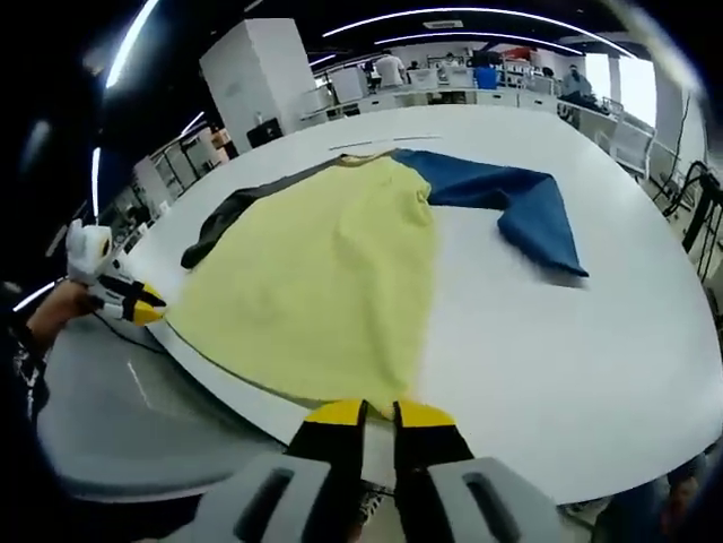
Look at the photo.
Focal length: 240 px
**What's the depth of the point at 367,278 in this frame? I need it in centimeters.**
20.0 cm

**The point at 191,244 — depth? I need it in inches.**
16.2 in

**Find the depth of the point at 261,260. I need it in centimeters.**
26.6 cm

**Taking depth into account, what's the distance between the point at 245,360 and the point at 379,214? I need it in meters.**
0.203 m

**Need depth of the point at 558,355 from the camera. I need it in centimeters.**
11.8 cm

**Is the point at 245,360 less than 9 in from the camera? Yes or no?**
yes

